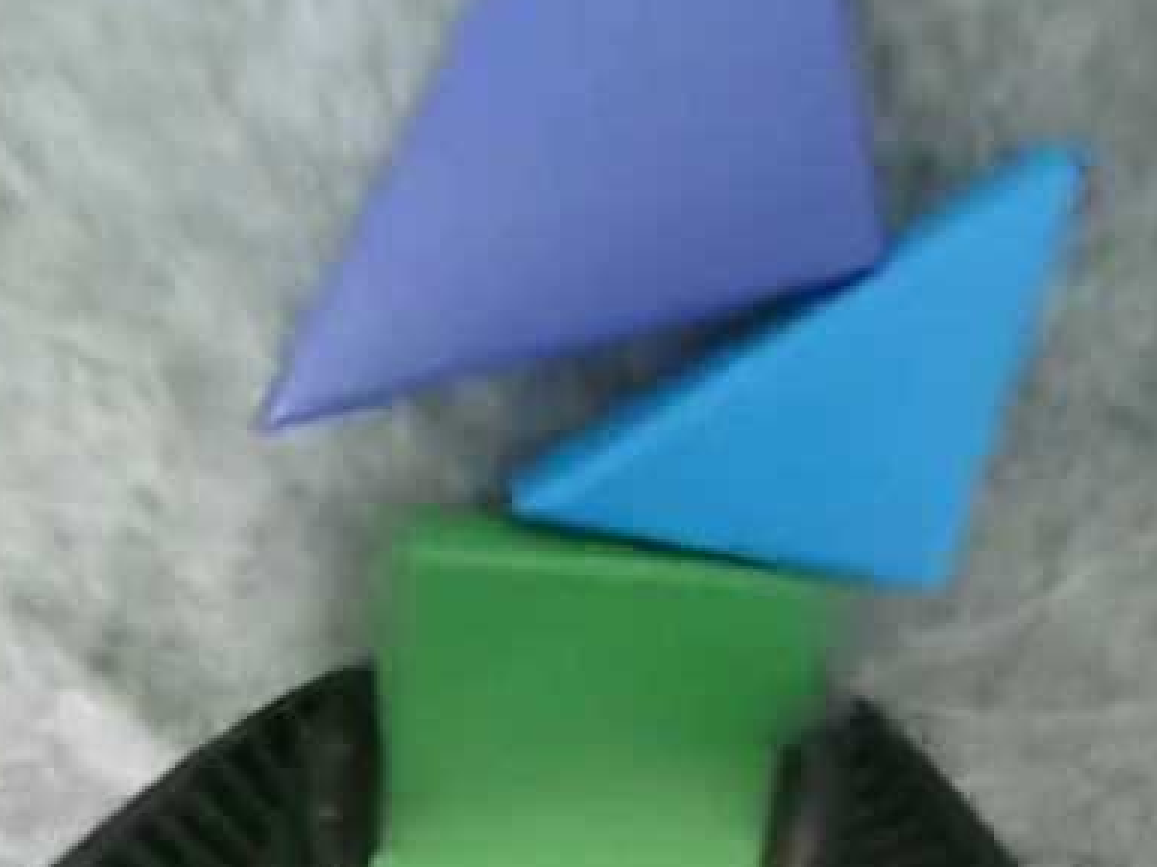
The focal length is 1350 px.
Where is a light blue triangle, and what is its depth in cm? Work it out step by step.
Pixel: (836, 398)
Endpoints: (784, 314), (945, 569)
Apparent size = √((945 - 784)² + (569 - 314)²) = 302 px
Actual size ≈ 2.5 cm
Distance = focal length · actual size / apparent size = 1350 · 2.5 / 302 = 11.2 cm
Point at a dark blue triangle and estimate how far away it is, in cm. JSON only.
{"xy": [625, 115], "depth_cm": 9.5}
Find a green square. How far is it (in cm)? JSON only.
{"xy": [580, 654], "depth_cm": 11.0}
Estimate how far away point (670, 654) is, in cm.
11.0
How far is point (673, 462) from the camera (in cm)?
10.5
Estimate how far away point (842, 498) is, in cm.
10.6
